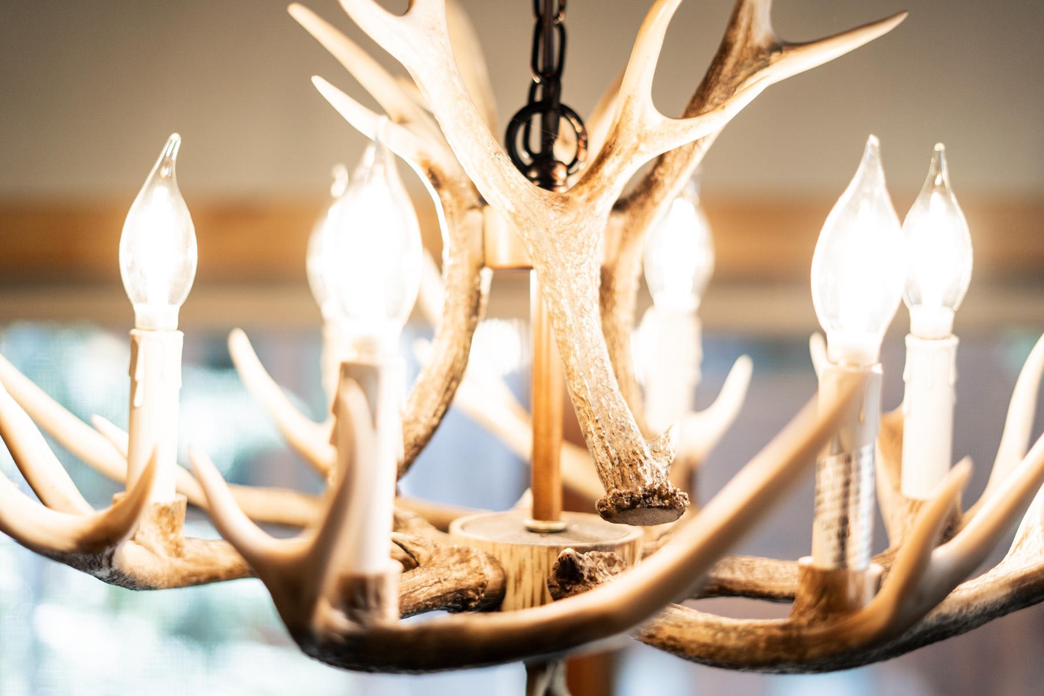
Question: Estimate the physical length of the metal loop seen at <525, 143> from the picture. In cm, please. A rough figure will do. Number only.
Answer: 4

Question: Tell me the width of the glowing light bulb seen at <858, 265> in the real world. In cm, please. A rough figure will do. Number only.
Answer: 3

Question: What's the end-to-end length of the round wooden disc seen at <540, 547> in cm? A rough figure will do. Number only.
Answer: 8

Question: Estimate, in the real 3D scene, the distance from the metal loop seen at <525, 143> to the round wooden disc seen at <540, 547>. In cm, please. A rough figure will do. Number only.
Answer: 21

Question: How broad is the candle-style socket cover seen at <373, 466> in cm? A rough figure will do. Number only.
Answer: 2

Question: For this image, determine the depth of the candle-style socket cover seen at <373, 466>. In cm, please. A rough figure will do. Number only.
Answer: 47

Question: How wide does the metal loop seen at <525, 143> measure in cm? A rough figure will do. Number only.
Answer: 3

